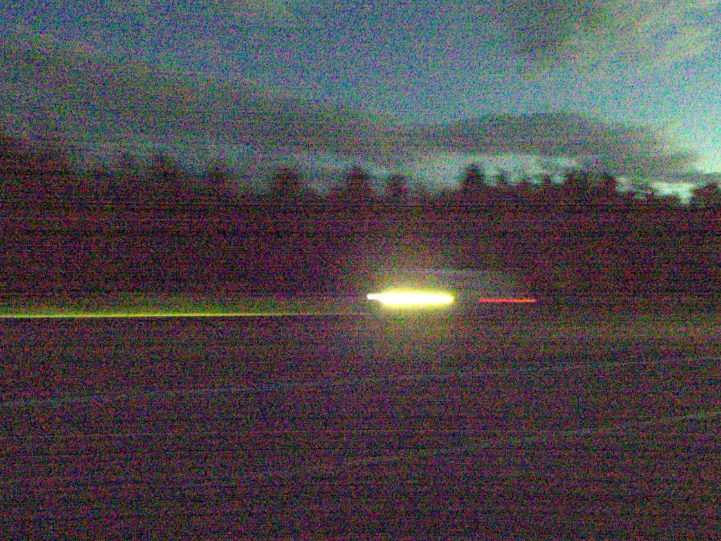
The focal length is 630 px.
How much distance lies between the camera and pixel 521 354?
11921 millimetres

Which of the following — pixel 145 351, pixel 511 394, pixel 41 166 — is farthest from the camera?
pixel 41 166

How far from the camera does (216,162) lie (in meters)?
63.4

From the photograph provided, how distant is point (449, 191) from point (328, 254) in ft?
49.8

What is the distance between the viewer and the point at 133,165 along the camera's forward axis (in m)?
59.0

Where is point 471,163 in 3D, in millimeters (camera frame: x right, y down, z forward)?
(13457, -12330, 75766)

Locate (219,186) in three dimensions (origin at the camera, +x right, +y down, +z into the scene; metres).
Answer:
(-13.37, -7.76, 62.48)

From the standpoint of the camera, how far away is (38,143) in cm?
4855

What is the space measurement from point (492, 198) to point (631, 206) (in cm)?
1580

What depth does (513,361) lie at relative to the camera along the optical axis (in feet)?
37.4

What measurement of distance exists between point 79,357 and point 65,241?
4151 centimetres

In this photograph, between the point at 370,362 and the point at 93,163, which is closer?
the point at 370,362

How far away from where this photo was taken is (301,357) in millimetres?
10115

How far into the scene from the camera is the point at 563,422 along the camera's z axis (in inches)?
254

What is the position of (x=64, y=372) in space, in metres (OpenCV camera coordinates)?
(-3.87, 1.29, 8.71)

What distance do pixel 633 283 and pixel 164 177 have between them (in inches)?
1761

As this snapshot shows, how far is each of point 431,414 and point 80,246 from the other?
1829 inches

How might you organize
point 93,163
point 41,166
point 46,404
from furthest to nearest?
point 93,163
point 41,166
point 46,404

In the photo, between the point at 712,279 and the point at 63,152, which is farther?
the point at 712,279

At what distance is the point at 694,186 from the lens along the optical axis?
7665cm

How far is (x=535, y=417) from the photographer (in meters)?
6.78

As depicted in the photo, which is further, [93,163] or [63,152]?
[93,163]

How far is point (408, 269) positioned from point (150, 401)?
39.0 meters
